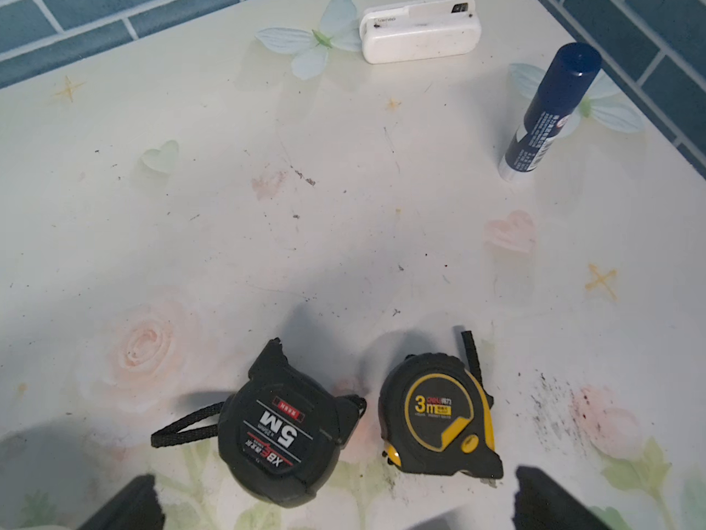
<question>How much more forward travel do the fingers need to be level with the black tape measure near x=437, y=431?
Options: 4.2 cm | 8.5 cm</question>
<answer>8.5 cm</answer>
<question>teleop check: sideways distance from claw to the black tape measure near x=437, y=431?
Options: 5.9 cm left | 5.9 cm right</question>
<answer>5.9 cm right</answer>
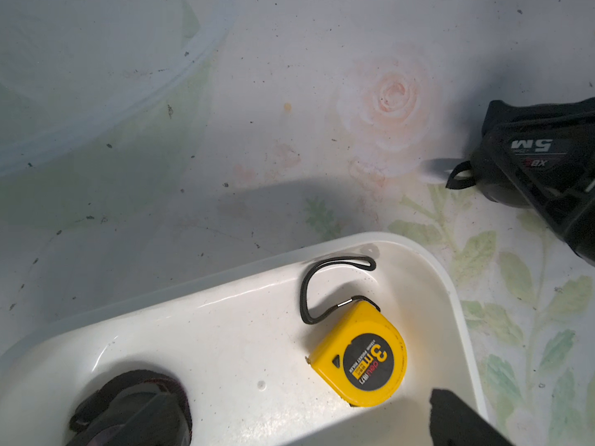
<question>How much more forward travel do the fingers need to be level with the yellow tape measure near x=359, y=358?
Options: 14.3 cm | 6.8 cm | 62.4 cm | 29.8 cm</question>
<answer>6.8 cm</answer>
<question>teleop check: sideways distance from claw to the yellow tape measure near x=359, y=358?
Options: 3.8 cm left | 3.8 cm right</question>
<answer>3.8 cm right</answer>
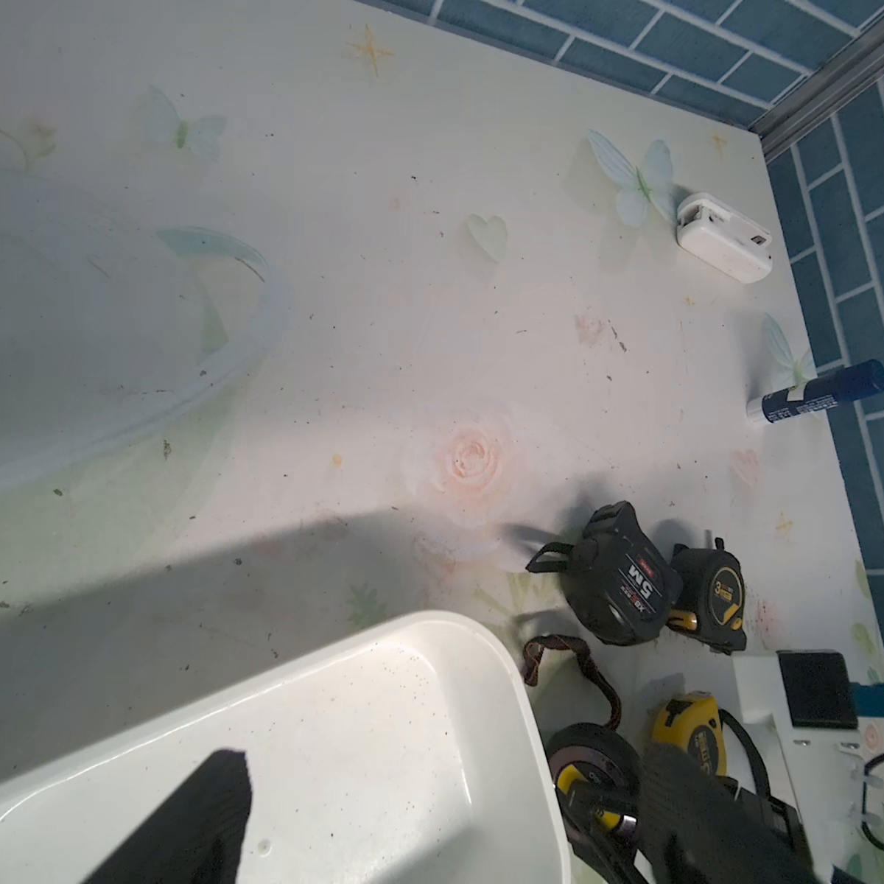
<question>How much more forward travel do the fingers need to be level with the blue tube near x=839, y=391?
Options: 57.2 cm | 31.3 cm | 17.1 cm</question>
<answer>31.3 cm</answer>
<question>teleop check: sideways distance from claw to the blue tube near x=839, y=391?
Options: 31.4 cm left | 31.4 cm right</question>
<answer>31.4 cm right</answer>
